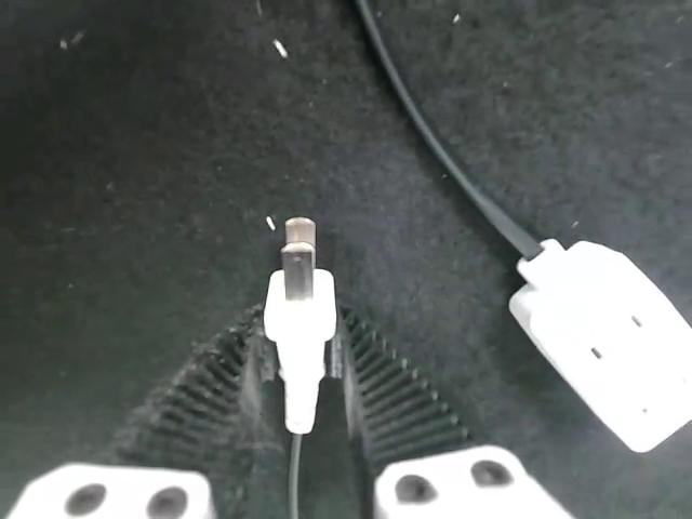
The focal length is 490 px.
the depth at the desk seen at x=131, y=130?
Approx. 0.11m.

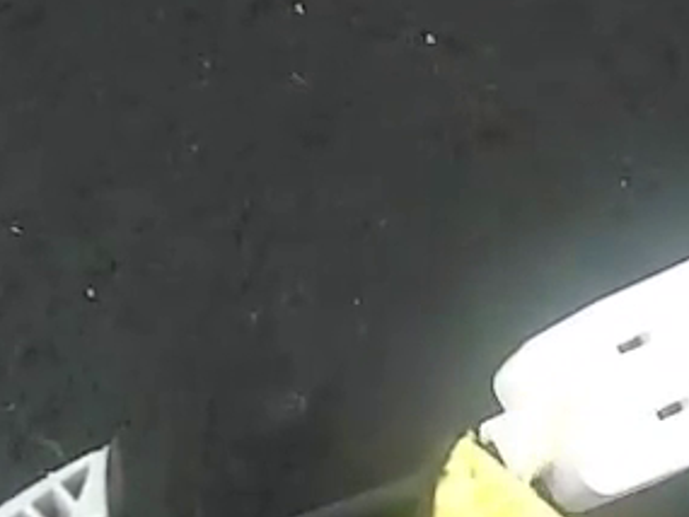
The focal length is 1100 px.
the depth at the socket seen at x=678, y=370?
Approx. 0.18m.

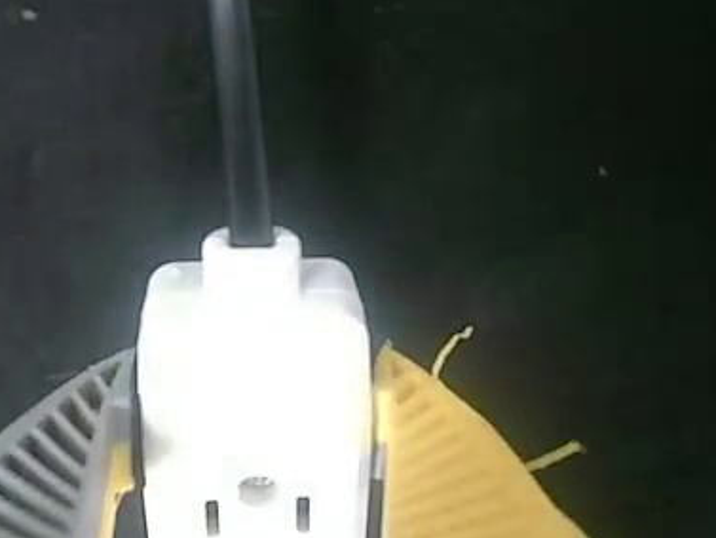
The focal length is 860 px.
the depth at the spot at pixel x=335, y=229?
Approx. 0.14m.

